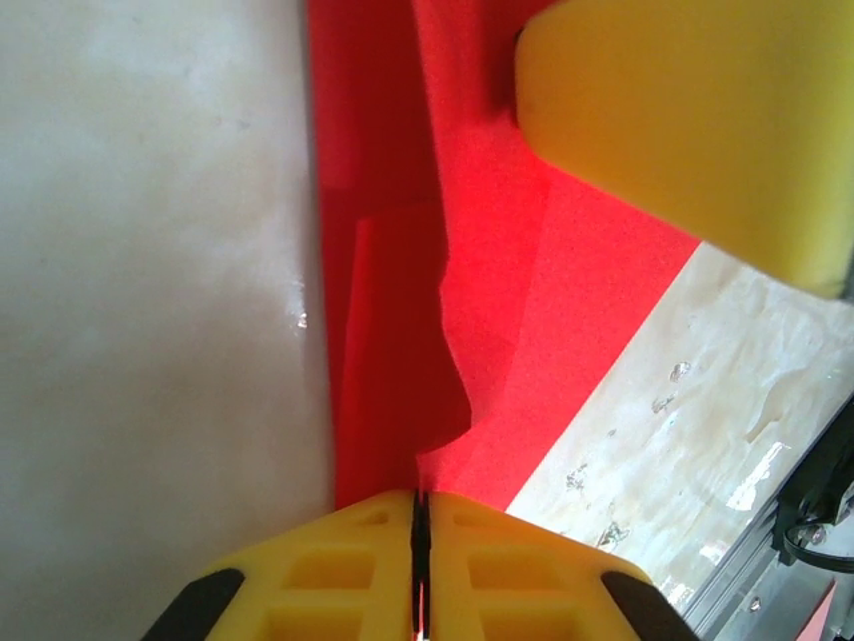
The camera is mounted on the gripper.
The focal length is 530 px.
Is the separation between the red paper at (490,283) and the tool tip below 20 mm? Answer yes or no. no
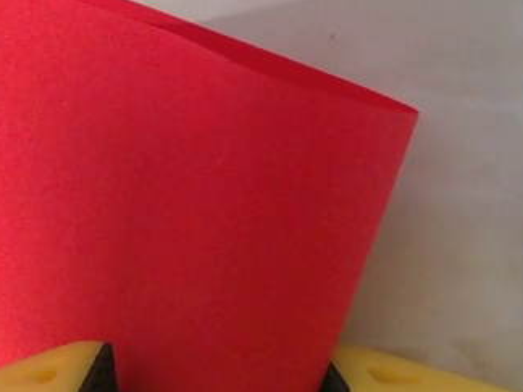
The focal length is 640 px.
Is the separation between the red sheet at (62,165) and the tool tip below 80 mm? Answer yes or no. yes
